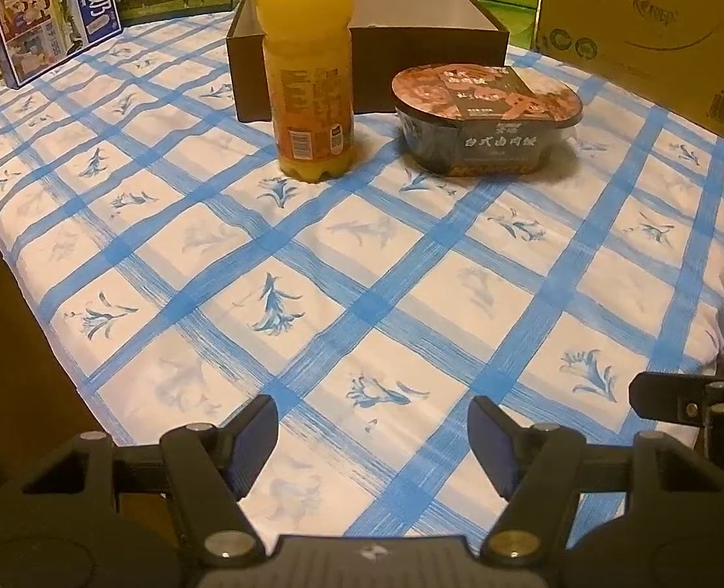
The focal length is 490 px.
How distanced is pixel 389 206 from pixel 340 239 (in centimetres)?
6.6

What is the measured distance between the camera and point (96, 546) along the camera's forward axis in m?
0.053

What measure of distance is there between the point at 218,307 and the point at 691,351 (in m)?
0.412

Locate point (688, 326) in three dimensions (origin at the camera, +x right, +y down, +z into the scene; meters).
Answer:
(0.299, 0.031, 0.372)

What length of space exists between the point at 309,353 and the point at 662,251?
0.370 m

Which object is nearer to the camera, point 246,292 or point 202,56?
point 246,292

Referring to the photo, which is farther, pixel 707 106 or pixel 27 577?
pixel 707 106

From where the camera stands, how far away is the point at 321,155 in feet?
1.584

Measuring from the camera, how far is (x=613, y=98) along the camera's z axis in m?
0.643

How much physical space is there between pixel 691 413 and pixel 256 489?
10.19 inches

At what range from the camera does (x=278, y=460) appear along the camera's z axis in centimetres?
31.1

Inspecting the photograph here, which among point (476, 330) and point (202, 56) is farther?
point (202, 56)

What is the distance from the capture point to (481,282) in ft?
1.348

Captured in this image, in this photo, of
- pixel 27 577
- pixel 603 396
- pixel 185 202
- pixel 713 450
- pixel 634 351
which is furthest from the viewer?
pixel 185 202

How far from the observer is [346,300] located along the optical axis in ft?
1.311

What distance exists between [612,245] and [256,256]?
348 mm

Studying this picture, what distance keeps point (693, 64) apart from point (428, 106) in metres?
0.492

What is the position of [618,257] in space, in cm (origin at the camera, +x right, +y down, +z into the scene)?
(25.3, -3.5, 43.1)

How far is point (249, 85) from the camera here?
1.769 ft

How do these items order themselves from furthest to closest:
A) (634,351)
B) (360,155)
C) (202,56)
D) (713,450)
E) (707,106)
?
1. (202,56)
2. (707,106)
3. (360,155)
4. (634,351)
5. (713,450)

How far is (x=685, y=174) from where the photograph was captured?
52.4 cm

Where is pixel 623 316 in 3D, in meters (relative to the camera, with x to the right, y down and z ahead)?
(0.231, 0.020, 0.385)

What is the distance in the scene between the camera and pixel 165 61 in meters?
0.728
